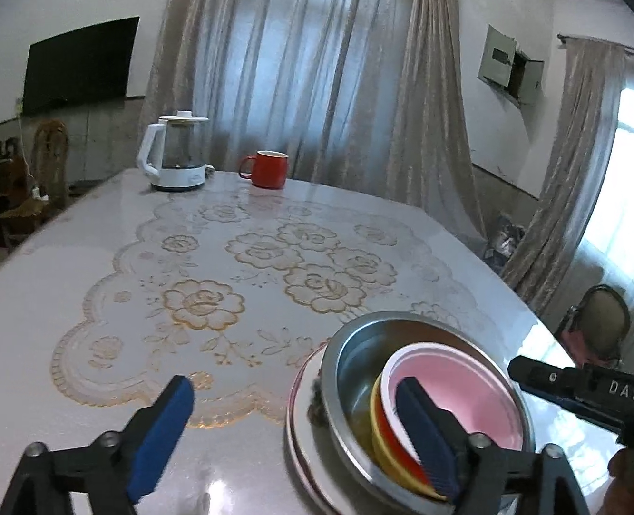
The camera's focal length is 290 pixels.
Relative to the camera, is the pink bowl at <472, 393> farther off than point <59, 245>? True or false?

False

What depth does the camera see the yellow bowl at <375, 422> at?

15 cm

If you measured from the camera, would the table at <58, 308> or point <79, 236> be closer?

The table at <58, 308>

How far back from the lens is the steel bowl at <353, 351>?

20 cm

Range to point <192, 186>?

62 cm

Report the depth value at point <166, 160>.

56 cm

